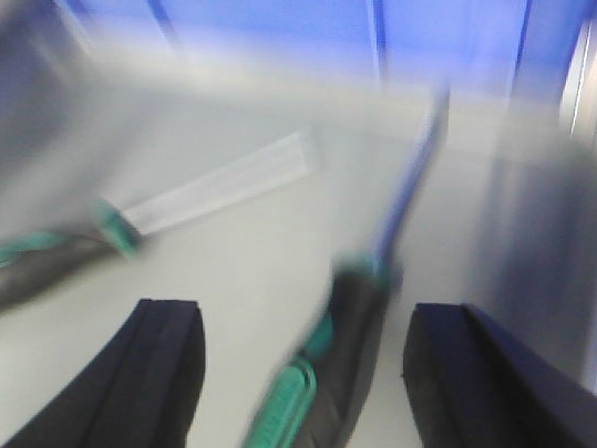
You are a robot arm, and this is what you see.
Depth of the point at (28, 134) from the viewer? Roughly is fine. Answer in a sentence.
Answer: From where the picture was taken, the point at (28, 134) is about 0.35 m away.
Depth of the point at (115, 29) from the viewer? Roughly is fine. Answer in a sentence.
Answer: From where the picture was taken, the point at (115, 29) is about 0.36 m away.
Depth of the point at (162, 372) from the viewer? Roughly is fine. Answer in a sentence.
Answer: From where the picture was taken, the point at (162, 372) is about 0.09 m away.
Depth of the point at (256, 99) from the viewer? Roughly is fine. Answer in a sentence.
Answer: From where the picture was taken, the point at (256, 99) is about 0.34 m away.
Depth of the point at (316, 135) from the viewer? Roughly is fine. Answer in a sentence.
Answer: From where the picture was taken, the point at (316, 135) is about 0.33 m away.
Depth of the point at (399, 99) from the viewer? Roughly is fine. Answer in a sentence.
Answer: From where the picture was taken, the point at (399, 99) is about 0.30 m away.
